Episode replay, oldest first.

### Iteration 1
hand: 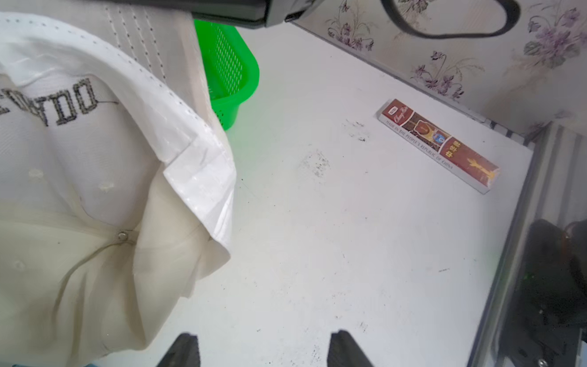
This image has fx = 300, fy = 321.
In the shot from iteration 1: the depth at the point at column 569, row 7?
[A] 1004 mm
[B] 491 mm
[B]

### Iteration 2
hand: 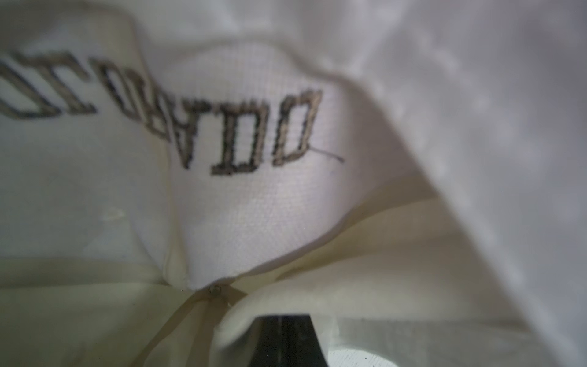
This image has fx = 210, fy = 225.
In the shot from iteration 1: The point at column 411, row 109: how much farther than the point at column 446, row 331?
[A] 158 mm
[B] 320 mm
[A]
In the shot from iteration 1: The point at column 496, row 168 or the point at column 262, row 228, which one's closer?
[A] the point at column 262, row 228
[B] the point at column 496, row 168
[A]

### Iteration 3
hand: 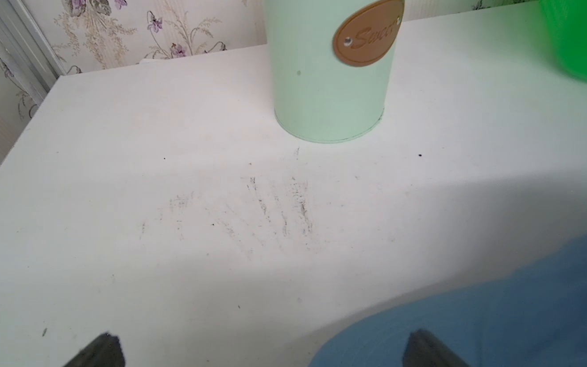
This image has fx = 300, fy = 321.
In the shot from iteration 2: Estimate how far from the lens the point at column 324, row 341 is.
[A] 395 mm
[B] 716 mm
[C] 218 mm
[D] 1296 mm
[C]
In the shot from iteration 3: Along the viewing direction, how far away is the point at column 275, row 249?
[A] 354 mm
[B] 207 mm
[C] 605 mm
[B]
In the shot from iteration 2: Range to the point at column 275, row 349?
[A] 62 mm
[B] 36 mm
[A]
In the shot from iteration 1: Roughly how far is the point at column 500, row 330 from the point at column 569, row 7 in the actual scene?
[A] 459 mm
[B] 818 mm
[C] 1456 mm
[A]
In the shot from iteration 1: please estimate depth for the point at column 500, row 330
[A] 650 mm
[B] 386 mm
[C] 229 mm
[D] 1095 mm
[B]
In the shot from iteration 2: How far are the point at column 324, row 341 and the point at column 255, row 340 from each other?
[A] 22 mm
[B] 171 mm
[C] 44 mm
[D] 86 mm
[B]
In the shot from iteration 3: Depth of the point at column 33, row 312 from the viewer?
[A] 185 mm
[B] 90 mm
[A]
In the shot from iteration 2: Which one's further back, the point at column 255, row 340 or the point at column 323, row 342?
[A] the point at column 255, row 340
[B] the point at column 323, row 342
[B]
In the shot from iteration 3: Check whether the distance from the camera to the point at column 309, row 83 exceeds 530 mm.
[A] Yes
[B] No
[B]
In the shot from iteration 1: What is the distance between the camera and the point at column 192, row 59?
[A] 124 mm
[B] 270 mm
[A]
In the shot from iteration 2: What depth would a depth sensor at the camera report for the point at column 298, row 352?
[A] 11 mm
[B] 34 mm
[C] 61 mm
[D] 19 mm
[C]
